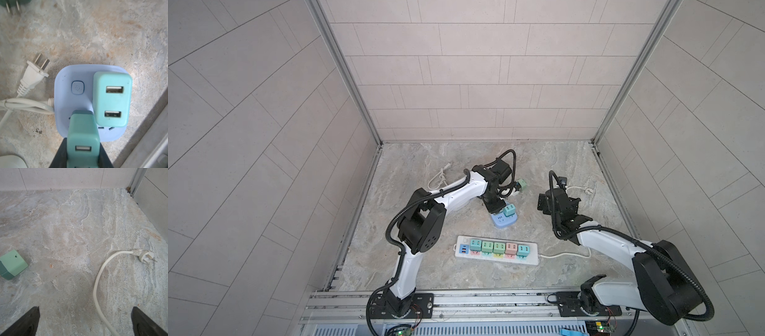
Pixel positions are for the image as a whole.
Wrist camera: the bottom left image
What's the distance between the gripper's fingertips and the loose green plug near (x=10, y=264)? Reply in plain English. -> About 168 millimetres from the loose green plug near (x=10, y=264).
